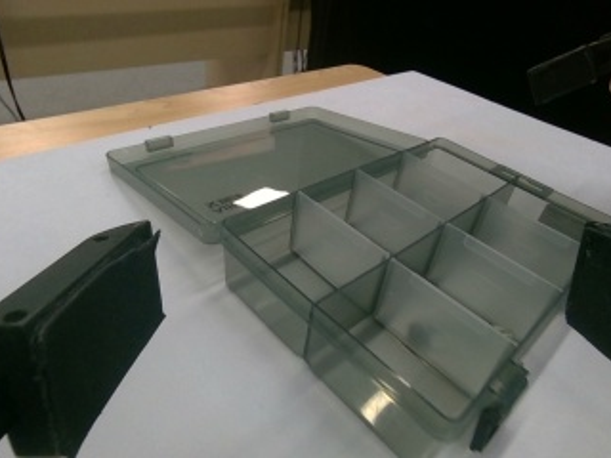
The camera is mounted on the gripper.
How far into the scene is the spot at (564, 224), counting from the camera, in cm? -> Approx. 25.8 centimeters.
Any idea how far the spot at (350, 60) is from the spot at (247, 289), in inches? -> Approx. 55.4 inches.
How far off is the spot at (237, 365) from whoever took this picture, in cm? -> Approx. 18.6 centimeters.
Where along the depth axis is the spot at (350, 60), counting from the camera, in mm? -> Approx. 1450 millimeters.
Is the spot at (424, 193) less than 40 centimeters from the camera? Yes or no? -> Yes.
